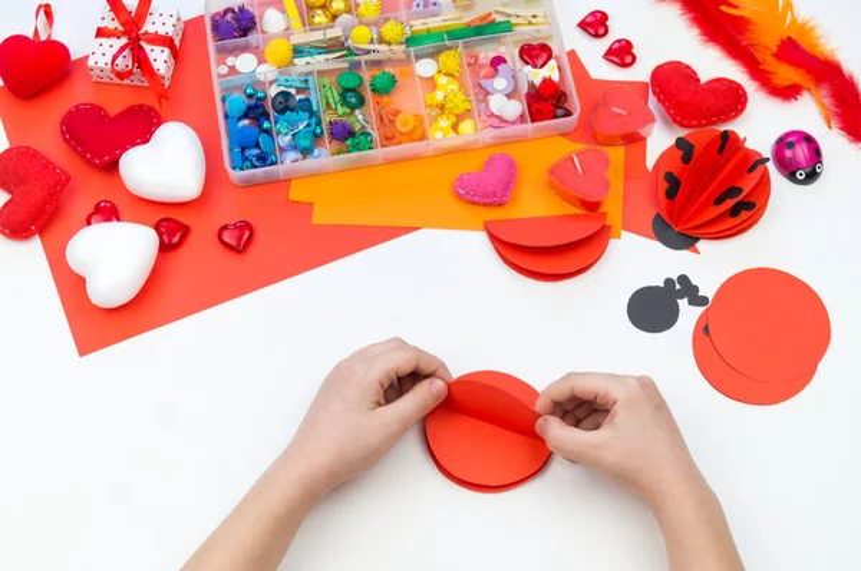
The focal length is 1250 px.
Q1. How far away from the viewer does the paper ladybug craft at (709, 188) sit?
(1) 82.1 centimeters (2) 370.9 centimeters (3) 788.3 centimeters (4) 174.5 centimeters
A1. 1

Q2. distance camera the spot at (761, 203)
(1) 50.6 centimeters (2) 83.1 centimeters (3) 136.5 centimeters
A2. 2

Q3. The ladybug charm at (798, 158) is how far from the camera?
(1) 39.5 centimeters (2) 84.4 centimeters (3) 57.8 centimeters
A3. 2

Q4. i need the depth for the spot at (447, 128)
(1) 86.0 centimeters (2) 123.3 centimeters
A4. 1

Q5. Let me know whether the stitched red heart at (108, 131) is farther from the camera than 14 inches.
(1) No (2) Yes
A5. 2

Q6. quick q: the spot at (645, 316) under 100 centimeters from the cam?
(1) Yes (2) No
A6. 1

